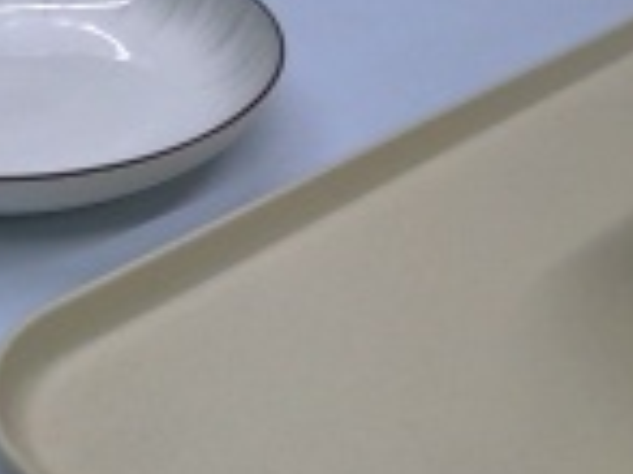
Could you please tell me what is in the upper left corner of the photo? It is a shallow white dish with a thin dark rim, partly cut off by the edge of the photo.
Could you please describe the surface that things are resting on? They are resting on a smooth, pale blue surface.
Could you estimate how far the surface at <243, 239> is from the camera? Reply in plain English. Close to 26.2 cm.
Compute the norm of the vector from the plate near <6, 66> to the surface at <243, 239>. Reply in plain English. Looks like 13.9 cm.
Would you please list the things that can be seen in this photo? A white dish with a dark rim and a beige tray with a raised edge can be seen.
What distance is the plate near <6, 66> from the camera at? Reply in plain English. Its depth is about 34.2 cm.
